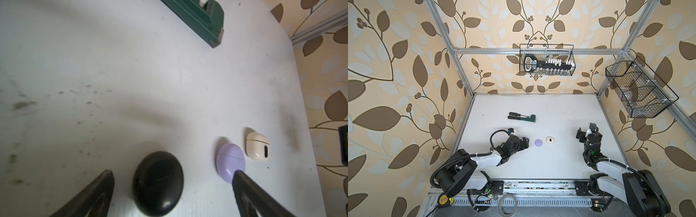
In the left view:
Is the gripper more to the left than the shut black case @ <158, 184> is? nope
